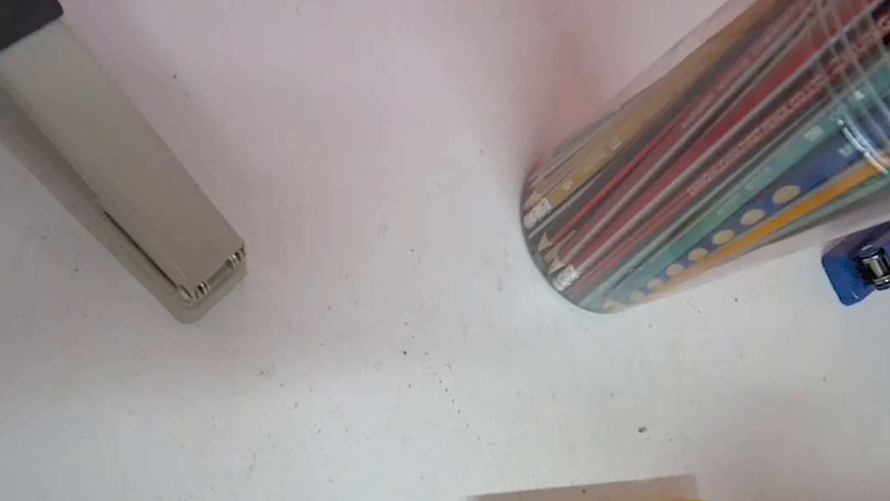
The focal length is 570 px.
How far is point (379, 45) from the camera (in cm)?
26.1
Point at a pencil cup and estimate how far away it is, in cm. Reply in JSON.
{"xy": [771, 141], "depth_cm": 16.7}
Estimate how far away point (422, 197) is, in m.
0.252
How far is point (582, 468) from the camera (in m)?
0.253
